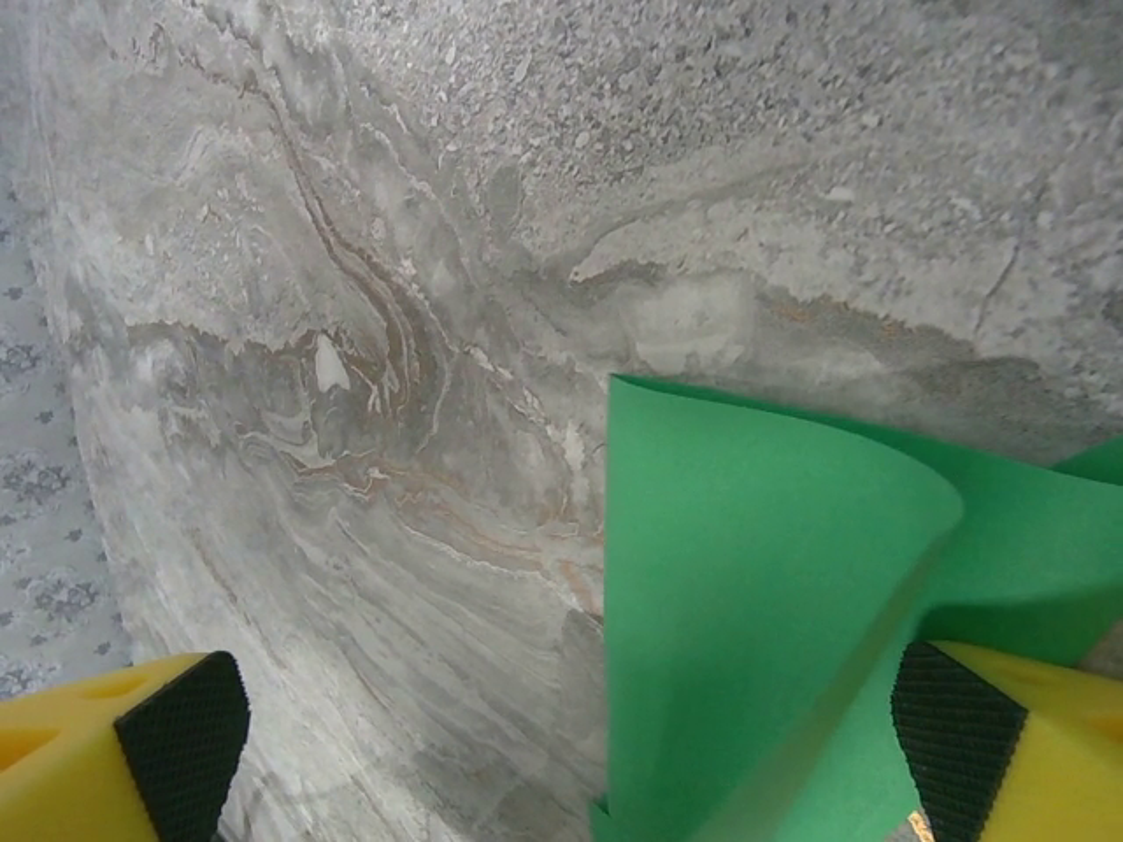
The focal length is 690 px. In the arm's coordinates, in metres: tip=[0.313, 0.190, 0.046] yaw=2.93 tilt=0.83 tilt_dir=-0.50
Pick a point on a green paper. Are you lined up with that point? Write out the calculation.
Green paper: at (785, 544)
Going straight down, the gripper lands at: (715, 596)
Error right in the picture ≈ 0.012 m
Error up in the picture ≈ 0.014 m
Picture right, in the arm's axes = (cos(yaw), sin(yaw)) = (cos(2.93), sin(2.93)) = (-0.978, 0.210)
Picture up, in the arm's axes = (-sin(yaw), cos(yaw)) = (-0.210, -0.978)
Move = error right × picture right + error up × picture up = 0.012 × (-0.978, 0.210) + 0.014 × (-0.210, -0.978) = (-0.015, -0.011) m
Target = tip + move = (0.313, 0.190) + (-0.015, -0.011) = (0.298, 0.179) m
Distance to move = √((-0.015)² + (-0.011)²) = 0.019 m
Lined up (within 0.02 m)? 0.019 < 0.02, so yes
